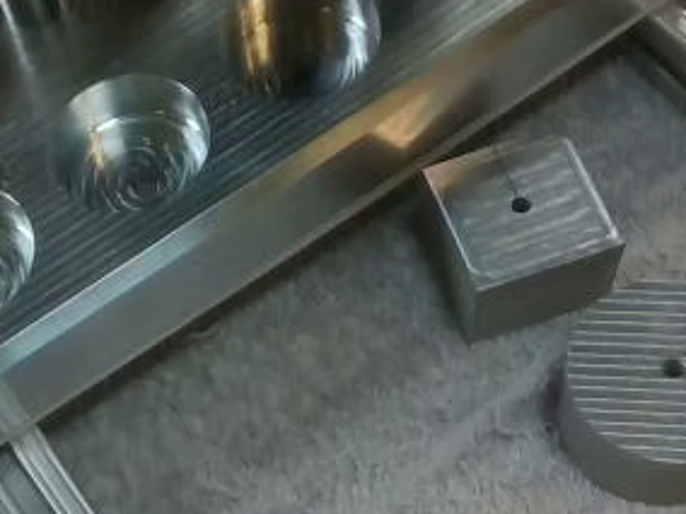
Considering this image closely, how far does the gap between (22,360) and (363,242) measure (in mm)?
111

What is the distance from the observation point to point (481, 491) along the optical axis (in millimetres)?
376

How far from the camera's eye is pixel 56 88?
14.87 inches

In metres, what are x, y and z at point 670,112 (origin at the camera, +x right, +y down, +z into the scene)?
(0.091, -0.040, 0.432)

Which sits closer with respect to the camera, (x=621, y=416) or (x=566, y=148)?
(x=621, y=416)

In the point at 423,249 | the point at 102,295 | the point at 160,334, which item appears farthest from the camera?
the point at 423,249

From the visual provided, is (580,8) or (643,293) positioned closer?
(643,293)

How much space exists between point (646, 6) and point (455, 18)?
6.5 cm

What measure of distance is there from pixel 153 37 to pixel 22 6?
3.4cm

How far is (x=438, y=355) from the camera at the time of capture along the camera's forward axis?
396 mm

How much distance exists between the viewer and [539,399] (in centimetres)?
38.8

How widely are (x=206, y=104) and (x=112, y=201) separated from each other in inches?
1.36

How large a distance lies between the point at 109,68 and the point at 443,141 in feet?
0.29

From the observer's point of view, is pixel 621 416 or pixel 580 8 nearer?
pixel 621 416

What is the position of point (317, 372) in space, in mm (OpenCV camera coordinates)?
(-7, 31, 396)

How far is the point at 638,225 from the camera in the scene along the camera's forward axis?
414 millimetres

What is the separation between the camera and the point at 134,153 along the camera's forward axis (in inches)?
14.61

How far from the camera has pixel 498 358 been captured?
39.5 cm

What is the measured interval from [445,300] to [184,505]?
0.09 metres

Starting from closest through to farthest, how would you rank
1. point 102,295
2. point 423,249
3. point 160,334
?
point 102,295, point 160,334, point 423,249

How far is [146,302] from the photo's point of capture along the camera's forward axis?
363 millimetres

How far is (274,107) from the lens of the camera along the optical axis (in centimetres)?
37.1

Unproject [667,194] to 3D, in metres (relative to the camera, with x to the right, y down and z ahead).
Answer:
(0.088, -0.016, 0.418)
